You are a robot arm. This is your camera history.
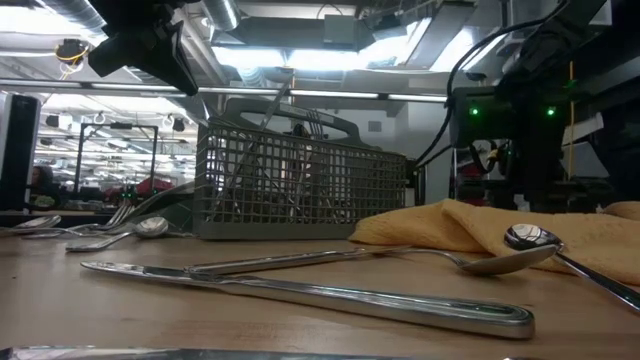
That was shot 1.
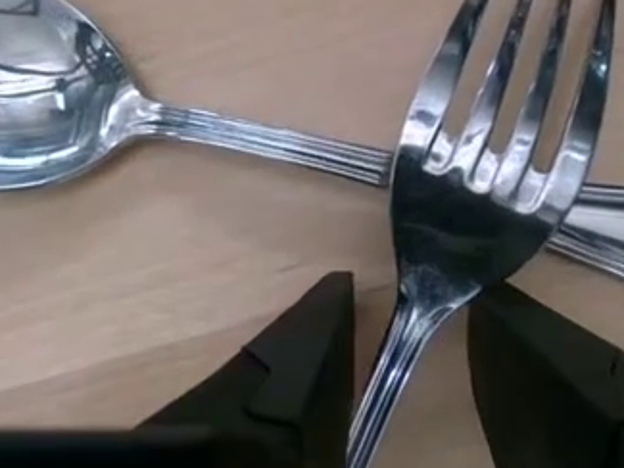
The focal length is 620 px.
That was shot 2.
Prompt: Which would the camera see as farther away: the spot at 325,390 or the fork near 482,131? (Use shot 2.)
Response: The fork near 482,131

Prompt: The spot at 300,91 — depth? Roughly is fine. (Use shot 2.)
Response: 11 cm

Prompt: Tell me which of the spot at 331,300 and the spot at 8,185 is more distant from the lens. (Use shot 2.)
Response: The spot at 8,185

